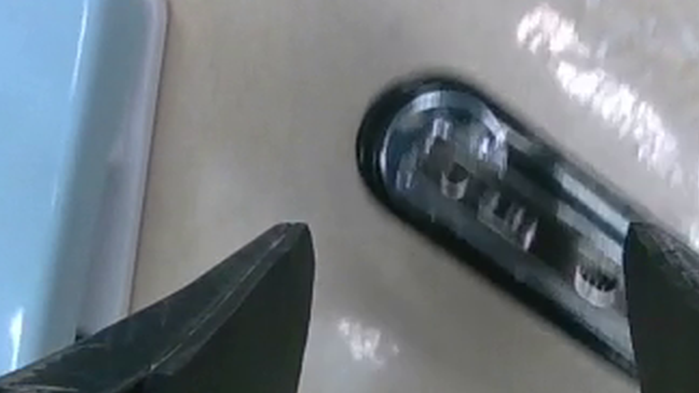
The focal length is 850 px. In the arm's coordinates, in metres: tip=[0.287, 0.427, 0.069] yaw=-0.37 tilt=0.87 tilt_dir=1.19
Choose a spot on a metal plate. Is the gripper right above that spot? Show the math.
Metal plate: pixel (490, 204)
Where the gripper would land: (464, 216)
Error right in the picture ≈ 0.006 m
Error up in the picture ≈ 0.003 m
Picture right, in the arm's axes = (cos(yaw), sin(yaw)) = (cos(-0.37), sin(-0.37)) = (0.932, -0.362)
Picture up, in the arm's axes = (-sin(yaw), cos(yaw)) = (0.362, 0.932)
Move = error right × picture right + error up × picture up = 0.006 × (0.932, -0.362) + 0.003 × (0.362, 0.932) = (0.007, 0.001) m
Goal = tip + move = (0.287, 0.427) + (0.007, 0.001) = (0.294, 0.428) m
Length of the move = √(0.007² + 0.001²) = 0.007 m
Lined up (within 0.02 m)? 0.007 < 0.02, so yes
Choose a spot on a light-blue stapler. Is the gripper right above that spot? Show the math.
Light-blue stapler: pixel (20, 175)
Where the gripper would land: (464, 216)
Error right in the picture ≈ -0.083 m
Error up in the picture ≈ 0.011 m
Picture right, in the arm's axes = (cos(yaw), sin(yaw)) = (cos(-0.37), sin(-0.37)) = (0.932, -0.362)
Picture up, in the arm's axes = (-sin(yaw), cos(yaw)) = (0.362, 0.932)
Move = error right × picture right + error up × picture up = -0.083 × (0.932, -0.362) + 0.011 × (0.362, 0.932) = (-0.073, 0.040) m
Goal = tip + move = (0.287, 0.427) + (-0.073, 0.040) = (0.214, 0.467) m
Length of the move = √((-0.073)² + 0.040²) = 0.083 m
Lined up (within 0.02 m)? 0.083 ≥ 0.02, so no
